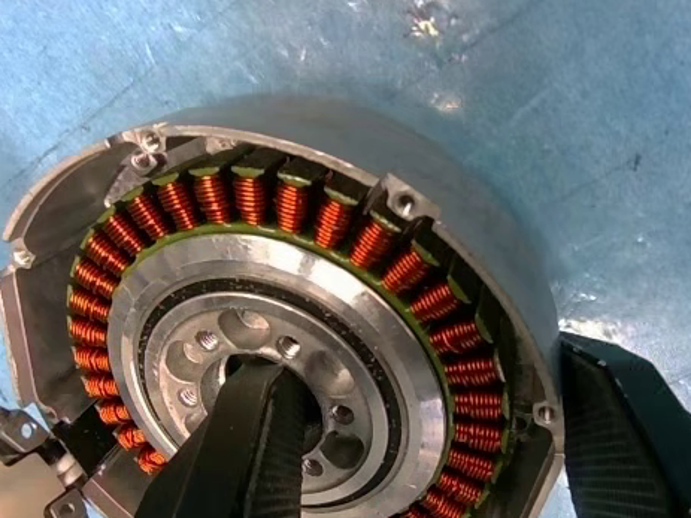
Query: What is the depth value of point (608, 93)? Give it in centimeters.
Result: 9.7
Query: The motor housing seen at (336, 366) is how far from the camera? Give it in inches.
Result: 3.8
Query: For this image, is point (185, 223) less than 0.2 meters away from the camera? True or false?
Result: true
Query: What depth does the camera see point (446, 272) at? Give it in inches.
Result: 3.3
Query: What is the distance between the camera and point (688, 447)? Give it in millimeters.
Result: 65
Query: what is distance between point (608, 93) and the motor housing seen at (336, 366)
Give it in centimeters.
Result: 6.4
